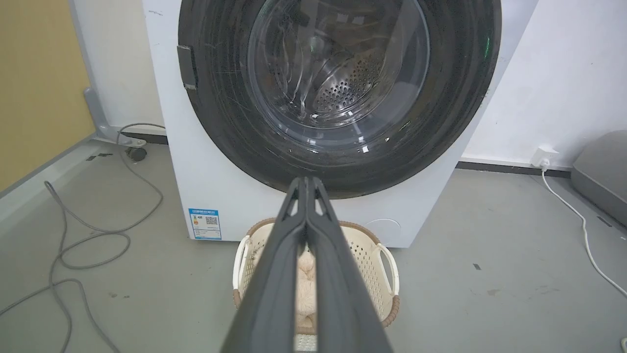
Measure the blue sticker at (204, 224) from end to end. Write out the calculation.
Actual span ≈ 7.0 cm
Edge pixels: (191, 224), (219, 224)
Span in pixels = 219 - 191 = 28 px
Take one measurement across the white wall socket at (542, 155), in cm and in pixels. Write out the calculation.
Actual span ≈ 11.7 cm
Edge pixels: (532, 165), (551, 148)
Span in pixels = √((551 - 532)² + (165 - 148)²) = 25 px
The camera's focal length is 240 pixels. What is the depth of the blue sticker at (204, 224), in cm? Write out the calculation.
Distance from the camera = focal length × actual span / span in pixels = 240 × 7.0 / 28 = 60.0 cm
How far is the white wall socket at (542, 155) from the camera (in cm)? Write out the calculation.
Distance from the camera = focal length × actual span / span in pixels = 240 × 11.7 / 25 = 112.3 cm
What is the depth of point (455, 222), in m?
0.868
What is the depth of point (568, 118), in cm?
106.5
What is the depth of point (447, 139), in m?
0.451
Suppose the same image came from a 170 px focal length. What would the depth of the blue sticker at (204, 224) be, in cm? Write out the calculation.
Distance from the camera = focal length × actual span / span in pixels = 170 × 7.0 / 28 = 42.5 cm
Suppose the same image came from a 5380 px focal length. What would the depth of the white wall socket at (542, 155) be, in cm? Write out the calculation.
Distance from the camera = focal length × actual span / span in pixels = 5380 × 11.7 / 25 = 2517.8 cm
